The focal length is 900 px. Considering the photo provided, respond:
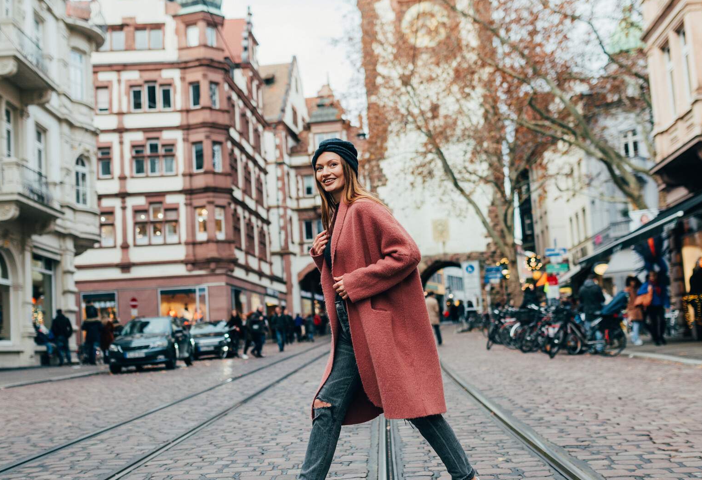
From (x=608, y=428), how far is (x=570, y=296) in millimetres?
40247

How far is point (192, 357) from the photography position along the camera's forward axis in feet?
92.3

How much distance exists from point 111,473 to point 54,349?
21326 millimetres

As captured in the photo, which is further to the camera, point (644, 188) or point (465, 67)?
point (644, 188)

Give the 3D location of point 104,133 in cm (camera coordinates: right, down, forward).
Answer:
(-1253, -538, 4536)

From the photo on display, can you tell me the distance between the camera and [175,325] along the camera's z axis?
2528 cm

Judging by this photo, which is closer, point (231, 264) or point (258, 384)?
point (258, 384)

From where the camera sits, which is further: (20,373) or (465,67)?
(465,67)

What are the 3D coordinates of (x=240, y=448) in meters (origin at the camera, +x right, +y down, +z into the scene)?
(-0.95, 1.79, 7.69)

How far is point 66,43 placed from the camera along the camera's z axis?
30.5 meters

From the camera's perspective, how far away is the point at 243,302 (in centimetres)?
4857

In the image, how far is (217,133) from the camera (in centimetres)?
4545

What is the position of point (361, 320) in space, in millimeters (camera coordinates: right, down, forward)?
(50, 387, 4291)

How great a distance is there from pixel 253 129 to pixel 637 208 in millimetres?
34280

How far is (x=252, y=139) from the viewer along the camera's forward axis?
54797mm

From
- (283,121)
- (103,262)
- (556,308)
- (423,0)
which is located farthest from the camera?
(283,121)

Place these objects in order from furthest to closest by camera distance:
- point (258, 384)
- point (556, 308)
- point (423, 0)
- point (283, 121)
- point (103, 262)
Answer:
point (283, 121), point (103, 262), point (423, 0), point (556, 308), point (258, 384)

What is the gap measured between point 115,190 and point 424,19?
20.0 meters

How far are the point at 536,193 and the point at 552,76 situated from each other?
43.2 m

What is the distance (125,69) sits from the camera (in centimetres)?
4559

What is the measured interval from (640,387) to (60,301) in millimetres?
22012

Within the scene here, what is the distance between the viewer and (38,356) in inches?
1019

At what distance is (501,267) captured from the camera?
4128 cm
